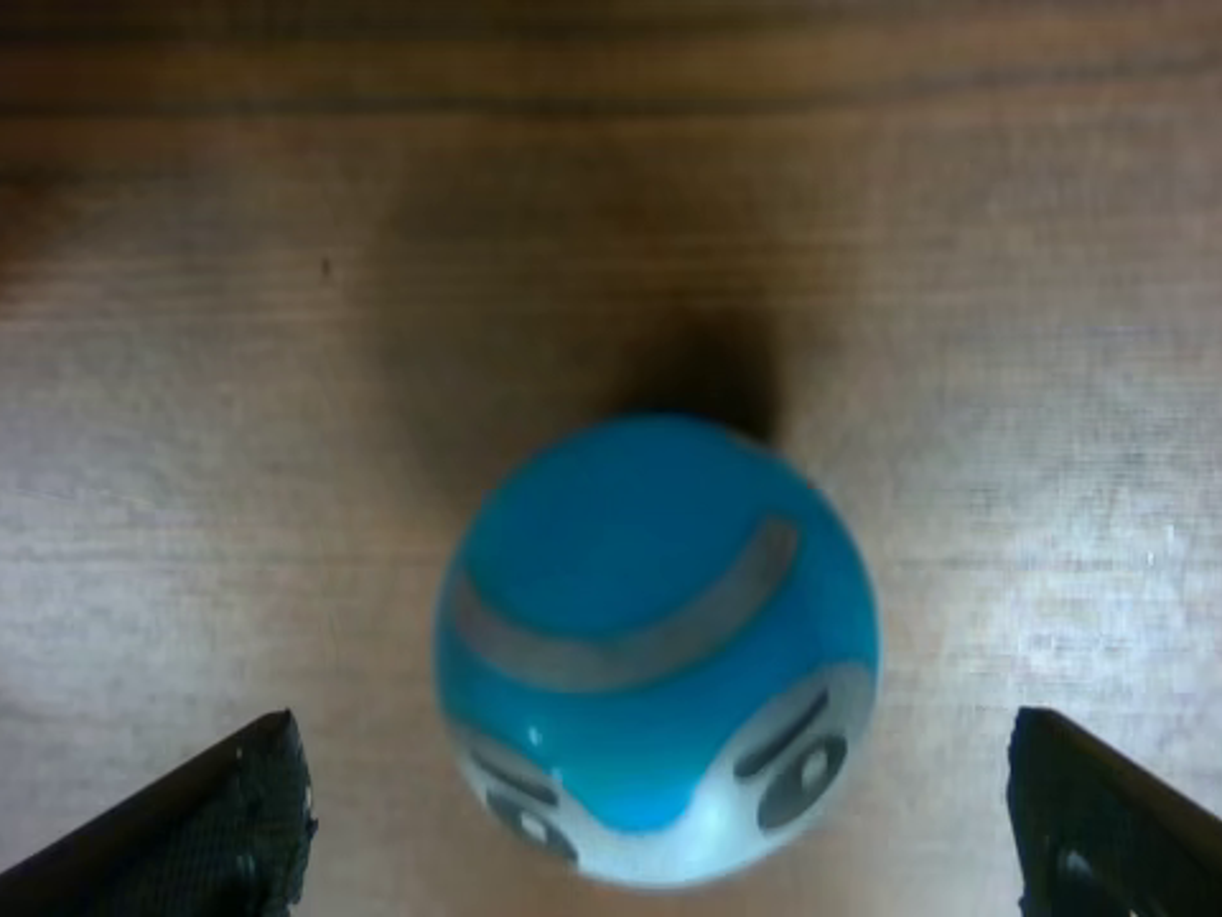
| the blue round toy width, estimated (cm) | 5 |
